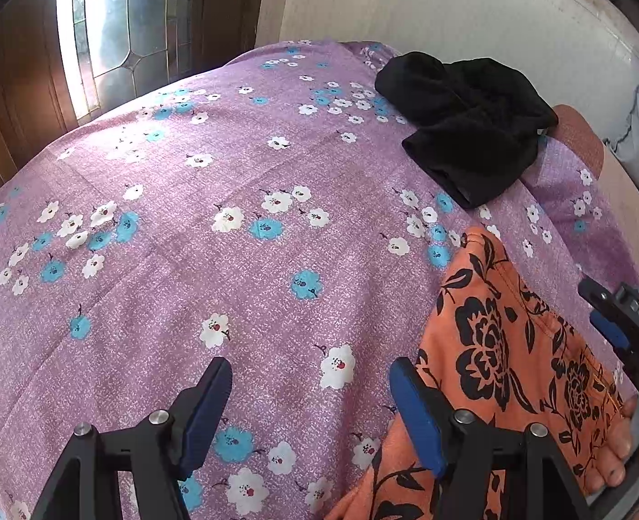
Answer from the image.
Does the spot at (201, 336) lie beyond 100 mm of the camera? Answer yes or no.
yes

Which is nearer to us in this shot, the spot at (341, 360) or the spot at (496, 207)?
spot at (341, 360)

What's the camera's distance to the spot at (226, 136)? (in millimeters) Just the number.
256

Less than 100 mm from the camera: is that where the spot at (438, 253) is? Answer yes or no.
no

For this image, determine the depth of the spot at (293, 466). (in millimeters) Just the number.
116

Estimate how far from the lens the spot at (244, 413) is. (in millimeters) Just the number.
129

